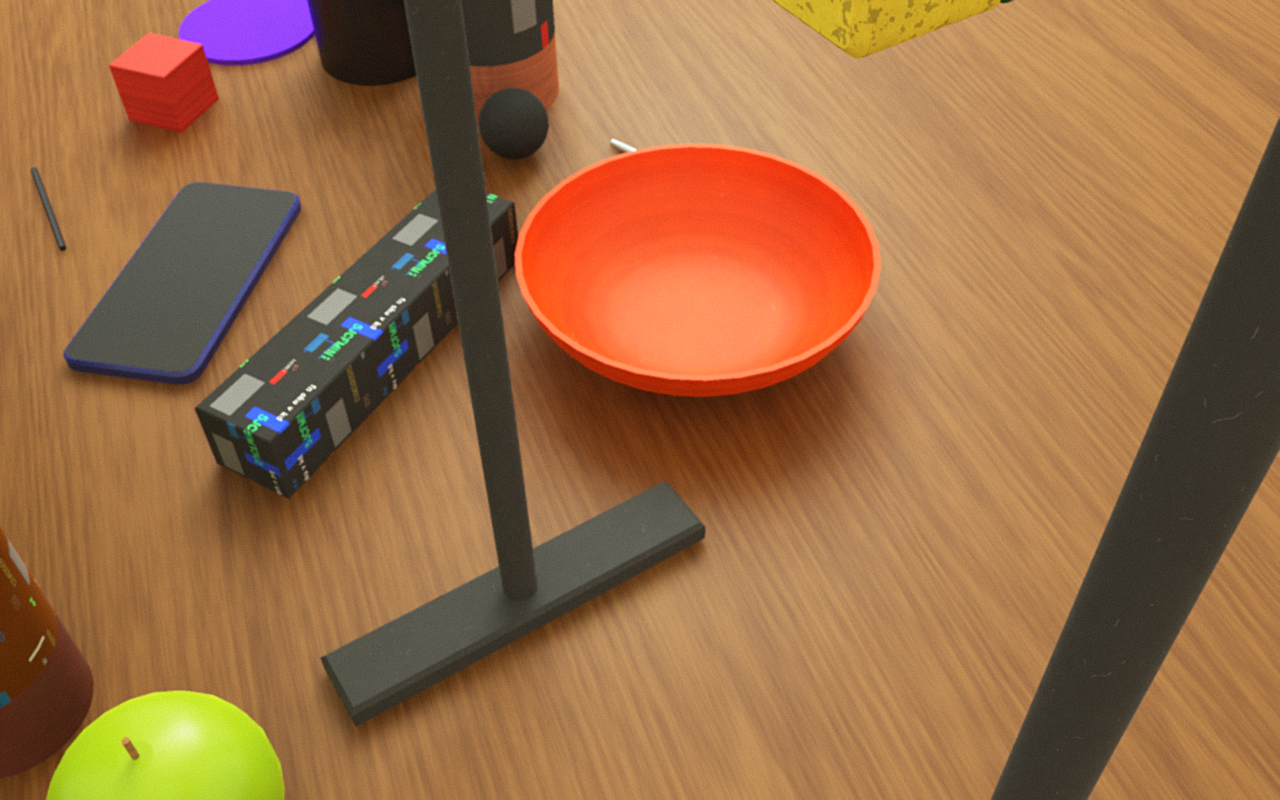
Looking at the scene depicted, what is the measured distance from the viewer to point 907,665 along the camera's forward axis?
481 mm

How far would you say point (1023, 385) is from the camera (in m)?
0.584

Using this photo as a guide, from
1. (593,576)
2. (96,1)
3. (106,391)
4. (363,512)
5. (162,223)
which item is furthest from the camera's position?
(96,1)

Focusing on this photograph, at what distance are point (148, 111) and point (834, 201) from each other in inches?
16.21

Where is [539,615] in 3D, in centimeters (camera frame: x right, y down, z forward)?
(-4.0, 8.5, 48.8)

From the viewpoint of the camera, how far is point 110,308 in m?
0.619

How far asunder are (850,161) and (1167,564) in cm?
57.6

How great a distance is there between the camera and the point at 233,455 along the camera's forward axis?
0.542 metres

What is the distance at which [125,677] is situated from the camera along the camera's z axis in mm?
483

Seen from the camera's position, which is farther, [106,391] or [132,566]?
[106,391]

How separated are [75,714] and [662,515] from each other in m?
0.238

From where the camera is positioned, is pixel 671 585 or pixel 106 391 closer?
pixel 671 585

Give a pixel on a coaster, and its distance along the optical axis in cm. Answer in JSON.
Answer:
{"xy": [248, 29], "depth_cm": 81.0}

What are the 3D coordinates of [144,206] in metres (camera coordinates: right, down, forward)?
(-0.276, -0.108, 0.689)

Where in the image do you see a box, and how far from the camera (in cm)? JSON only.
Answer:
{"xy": [343, 352], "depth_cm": 55.1}

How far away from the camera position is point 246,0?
2.742ft

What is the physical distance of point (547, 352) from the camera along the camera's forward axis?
0.604 metres

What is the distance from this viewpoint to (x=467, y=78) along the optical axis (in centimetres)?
32.3

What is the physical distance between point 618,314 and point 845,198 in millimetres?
126
